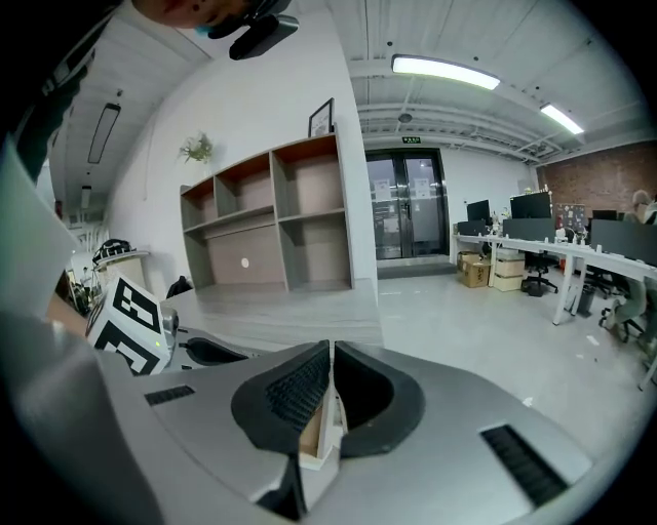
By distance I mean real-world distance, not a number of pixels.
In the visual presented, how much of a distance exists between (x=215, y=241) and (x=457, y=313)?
91.74 inches

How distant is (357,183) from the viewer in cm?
58.6

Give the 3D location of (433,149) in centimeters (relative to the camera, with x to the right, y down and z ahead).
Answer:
(224.1, -249.5, 258.4)

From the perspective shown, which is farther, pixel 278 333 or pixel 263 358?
pixel 278 333

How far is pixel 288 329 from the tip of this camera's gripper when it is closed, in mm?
255

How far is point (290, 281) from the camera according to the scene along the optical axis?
0.608 metres

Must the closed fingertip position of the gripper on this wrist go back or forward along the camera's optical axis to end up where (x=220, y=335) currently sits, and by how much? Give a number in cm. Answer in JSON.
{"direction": "forward", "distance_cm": 19.4}

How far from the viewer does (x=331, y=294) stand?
511mm

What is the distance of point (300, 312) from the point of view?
407 mm

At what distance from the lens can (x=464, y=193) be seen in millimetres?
2596

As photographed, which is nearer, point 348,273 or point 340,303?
point 340,303

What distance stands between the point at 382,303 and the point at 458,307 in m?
0.984

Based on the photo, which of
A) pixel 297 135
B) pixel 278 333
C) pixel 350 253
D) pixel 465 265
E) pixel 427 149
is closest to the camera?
pixel 278 333

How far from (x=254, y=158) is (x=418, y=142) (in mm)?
2906

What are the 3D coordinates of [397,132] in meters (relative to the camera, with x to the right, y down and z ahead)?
(1.240, -2.445, 2.276)

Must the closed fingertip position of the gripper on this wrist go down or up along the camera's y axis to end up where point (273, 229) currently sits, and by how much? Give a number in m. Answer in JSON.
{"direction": "up", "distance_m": 0.208}

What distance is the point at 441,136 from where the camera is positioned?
217.7 centimetres

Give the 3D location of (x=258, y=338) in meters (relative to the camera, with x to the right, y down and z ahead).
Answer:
(-0.158, 0.164, 0.292)

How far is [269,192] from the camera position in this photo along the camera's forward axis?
661 mm

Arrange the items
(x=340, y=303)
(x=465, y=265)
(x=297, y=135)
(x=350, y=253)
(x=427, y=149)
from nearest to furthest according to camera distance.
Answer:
(x=340, y=303) < (x=350, y=253) < (x=297, y=135) < (x=465, y=265) < (x=427, y=149)

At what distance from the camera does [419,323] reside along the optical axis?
1.437 m

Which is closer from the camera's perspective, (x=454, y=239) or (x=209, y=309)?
(x=209, y=309)

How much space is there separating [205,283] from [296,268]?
0.628 metres

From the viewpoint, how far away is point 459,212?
2709 mm

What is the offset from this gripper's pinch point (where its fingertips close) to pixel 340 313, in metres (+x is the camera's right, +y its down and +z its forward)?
(0.028, 0.077, 0.273)

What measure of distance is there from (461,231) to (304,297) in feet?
11.037

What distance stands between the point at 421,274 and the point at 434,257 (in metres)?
0.551
